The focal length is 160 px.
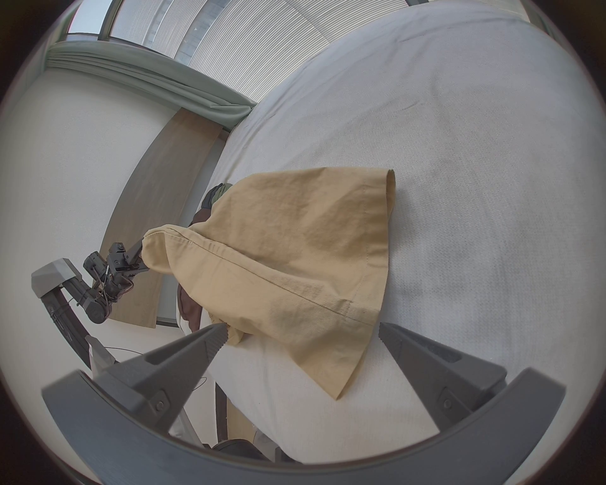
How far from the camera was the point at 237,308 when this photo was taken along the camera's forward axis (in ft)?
0.487

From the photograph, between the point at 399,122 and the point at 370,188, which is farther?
the point at 399,122

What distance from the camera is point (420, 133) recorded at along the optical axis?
130mm

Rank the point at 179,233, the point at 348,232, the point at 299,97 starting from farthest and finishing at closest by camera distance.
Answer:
the point at 299,97, the point at 179,233, the point at 348,232

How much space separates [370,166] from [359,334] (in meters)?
0.167

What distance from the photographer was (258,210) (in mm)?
188

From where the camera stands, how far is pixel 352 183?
0.136 meters

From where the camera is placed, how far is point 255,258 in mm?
185

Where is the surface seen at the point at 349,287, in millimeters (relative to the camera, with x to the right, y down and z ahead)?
(39, 37, 130)

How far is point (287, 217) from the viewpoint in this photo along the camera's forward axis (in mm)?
177

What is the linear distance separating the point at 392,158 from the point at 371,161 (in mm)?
25

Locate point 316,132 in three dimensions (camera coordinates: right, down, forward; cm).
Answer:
(2.5, -20.0, 26.5)

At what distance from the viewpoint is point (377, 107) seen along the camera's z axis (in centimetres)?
18.0

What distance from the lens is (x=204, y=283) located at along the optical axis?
188 mm

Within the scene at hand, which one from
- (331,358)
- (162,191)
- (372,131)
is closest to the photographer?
(331,358)

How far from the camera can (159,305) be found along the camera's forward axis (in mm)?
680

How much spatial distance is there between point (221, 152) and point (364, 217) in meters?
1.364

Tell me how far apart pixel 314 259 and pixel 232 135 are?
4.162ft

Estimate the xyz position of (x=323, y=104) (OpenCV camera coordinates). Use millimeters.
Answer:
(45, -295, 285)

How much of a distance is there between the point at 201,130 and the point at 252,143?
34.22 inches

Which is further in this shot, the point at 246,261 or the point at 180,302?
the point at 180,302

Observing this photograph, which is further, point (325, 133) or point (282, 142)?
point (282, 142)

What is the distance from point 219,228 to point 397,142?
24.8 cm
